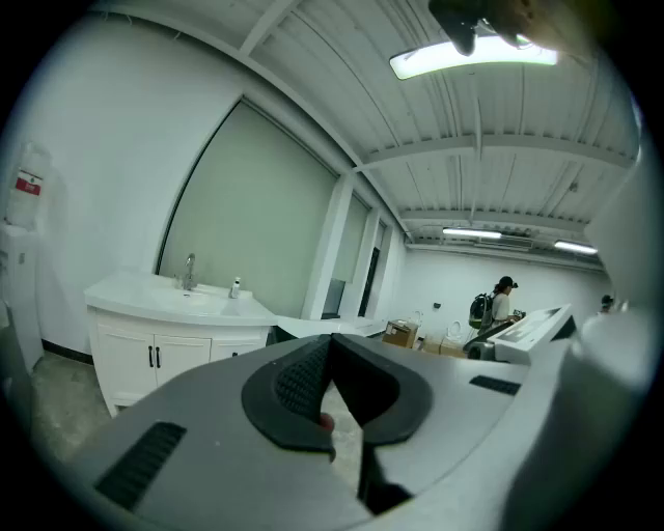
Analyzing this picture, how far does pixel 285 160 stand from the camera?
140.3 centimetres

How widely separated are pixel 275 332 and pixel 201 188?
1.215 m

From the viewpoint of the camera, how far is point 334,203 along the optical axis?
1948mm

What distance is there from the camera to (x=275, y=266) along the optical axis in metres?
1.520

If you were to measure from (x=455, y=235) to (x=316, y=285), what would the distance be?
3515mm

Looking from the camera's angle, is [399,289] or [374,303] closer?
[374,303]

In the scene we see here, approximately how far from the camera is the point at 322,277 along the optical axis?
1834mm

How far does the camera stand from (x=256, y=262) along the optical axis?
1.364 meters

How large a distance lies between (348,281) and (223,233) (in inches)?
76.66

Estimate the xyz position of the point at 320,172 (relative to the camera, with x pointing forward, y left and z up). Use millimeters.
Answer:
(1776, 118, 1131)

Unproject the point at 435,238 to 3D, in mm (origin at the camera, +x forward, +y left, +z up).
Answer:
(3793, -2900, 708)

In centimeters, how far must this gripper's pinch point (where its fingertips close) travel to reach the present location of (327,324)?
186.0

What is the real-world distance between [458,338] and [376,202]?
11.675ft

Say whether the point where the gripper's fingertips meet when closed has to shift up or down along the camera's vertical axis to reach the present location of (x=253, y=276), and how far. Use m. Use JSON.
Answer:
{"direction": "down", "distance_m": 0.064}

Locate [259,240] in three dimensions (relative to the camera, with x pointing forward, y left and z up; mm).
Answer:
(1358, 639, 218)

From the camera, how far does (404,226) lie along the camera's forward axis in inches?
131.92

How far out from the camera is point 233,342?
712 millimetres

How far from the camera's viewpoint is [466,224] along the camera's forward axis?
233.1 centimetres

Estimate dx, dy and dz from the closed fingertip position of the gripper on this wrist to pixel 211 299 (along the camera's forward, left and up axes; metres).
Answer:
(0.743, 0.769, -0.175)

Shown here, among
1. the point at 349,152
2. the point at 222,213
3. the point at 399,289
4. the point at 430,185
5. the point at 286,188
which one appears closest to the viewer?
the point at 222,213

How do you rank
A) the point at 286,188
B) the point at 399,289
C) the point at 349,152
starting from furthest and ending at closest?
the point at 399,289, the point at 349,152, the point at 286,188

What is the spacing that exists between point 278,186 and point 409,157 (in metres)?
1.476

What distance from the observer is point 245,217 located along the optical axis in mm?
1222

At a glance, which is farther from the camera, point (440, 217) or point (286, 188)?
point (440, 217)

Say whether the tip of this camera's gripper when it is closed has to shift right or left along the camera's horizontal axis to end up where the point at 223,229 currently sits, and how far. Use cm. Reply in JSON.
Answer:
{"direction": "left", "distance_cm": 85.8}

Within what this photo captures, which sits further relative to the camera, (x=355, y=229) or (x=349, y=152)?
(x=355, y=229)

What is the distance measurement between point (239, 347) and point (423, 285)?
424.8 cm
